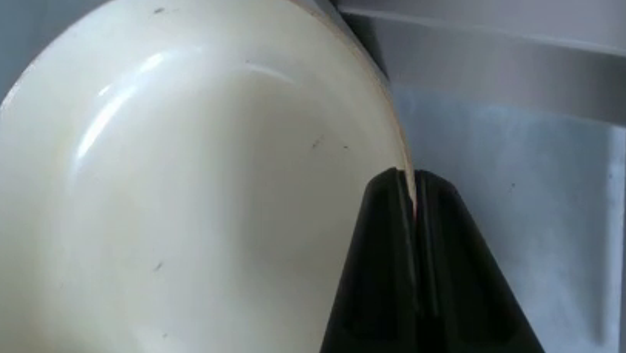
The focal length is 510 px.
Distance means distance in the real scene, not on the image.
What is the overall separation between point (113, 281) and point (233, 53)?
0.090 metres

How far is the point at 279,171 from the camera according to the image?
0.568ft

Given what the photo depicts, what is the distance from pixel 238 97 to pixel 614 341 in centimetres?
85.5

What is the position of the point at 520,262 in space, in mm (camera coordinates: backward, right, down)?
(-853, 369, 154)

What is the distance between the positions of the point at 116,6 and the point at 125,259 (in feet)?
0.278

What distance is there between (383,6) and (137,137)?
0.445 m

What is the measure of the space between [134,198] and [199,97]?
0.141ft

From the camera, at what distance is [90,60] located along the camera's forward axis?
17.7cm

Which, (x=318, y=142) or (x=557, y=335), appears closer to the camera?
(x=318, y=142)

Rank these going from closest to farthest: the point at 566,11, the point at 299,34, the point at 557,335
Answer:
the point at 299,34 < the point at 566,11 < the point at 557,335

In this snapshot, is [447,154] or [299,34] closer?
[299,34]

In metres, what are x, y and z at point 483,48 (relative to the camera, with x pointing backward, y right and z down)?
(-0.794, 0.275, -0.207)

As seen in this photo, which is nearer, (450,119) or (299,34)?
(299,34)

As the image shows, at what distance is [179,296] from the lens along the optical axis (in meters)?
0.181

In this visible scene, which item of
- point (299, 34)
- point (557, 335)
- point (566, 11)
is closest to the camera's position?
point (299, 34)

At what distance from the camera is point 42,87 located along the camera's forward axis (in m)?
0.173

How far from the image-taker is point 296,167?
0.171 m

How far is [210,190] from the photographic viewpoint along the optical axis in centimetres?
18.2

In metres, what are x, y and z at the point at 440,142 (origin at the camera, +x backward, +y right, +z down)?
(-0.933, 0.241, -0.064)

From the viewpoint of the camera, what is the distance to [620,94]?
0.715 m

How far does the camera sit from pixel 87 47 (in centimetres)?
17.3

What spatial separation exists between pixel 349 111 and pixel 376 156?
0.057 feet

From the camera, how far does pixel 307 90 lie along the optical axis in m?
0.168
